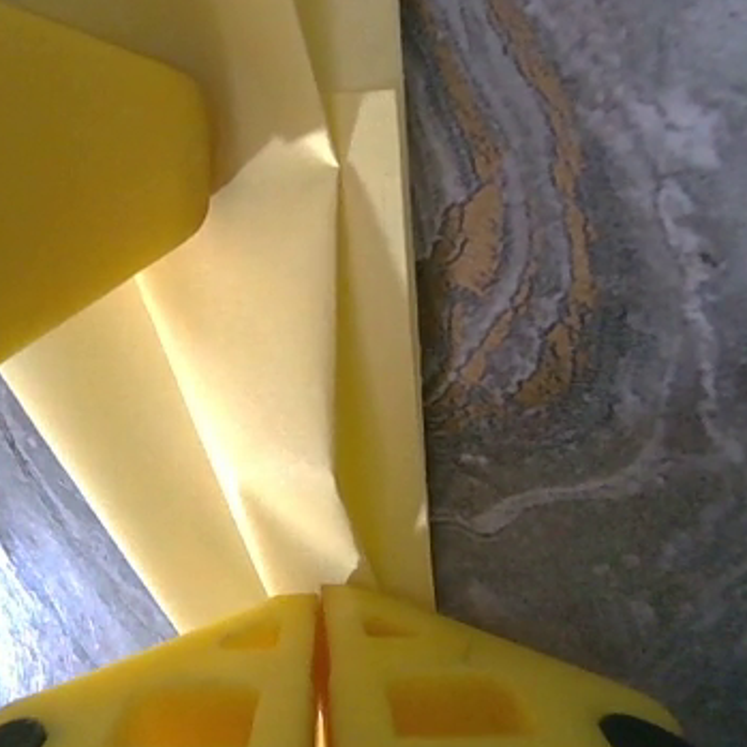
Do I correct left or right to get aligned with the paper @ (225, 407)? Reply in plain English. Easy: left.
Work out how far the paper @ (225, 407) is from the camera's viewpoint. Use mm. Reply in plain English. Estimated at 92 millimetres.
